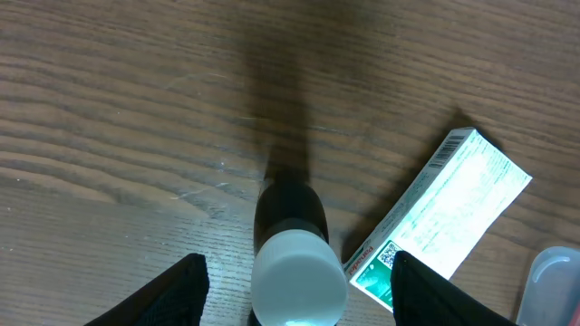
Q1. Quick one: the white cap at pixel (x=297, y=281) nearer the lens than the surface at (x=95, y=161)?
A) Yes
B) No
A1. A

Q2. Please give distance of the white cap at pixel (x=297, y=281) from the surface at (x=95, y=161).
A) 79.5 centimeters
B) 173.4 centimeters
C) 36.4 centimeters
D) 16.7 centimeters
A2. D

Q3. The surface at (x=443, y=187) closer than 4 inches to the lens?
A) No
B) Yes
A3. A

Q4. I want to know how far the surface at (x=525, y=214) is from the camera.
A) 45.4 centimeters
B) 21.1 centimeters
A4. B

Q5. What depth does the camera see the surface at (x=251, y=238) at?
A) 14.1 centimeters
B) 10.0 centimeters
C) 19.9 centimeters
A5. C

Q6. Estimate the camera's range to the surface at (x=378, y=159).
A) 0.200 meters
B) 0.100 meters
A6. A

